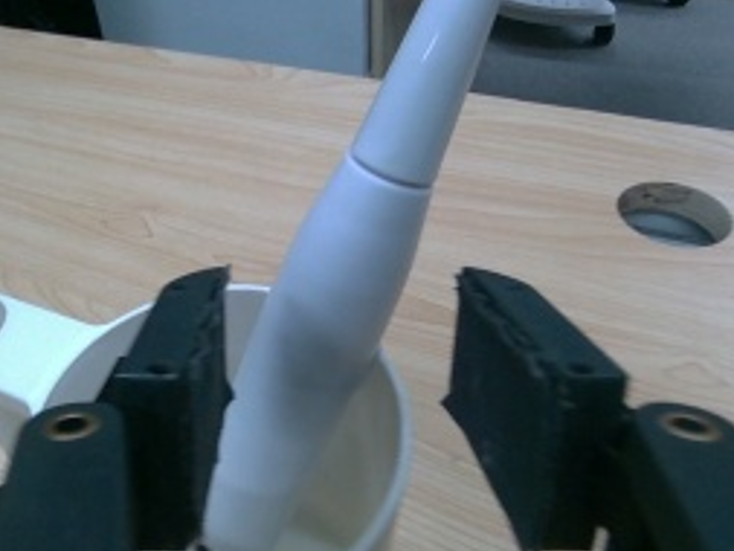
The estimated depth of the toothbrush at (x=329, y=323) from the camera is 11.8 centimeters.
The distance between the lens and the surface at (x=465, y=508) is 21.2 centimeters.
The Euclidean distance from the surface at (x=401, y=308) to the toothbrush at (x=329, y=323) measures 15.9 centimeters.
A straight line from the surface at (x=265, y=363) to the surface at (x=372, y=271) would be 3.0 centimeters long.
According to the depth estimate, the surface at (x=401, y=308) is 27.5 centimeters from the camera.
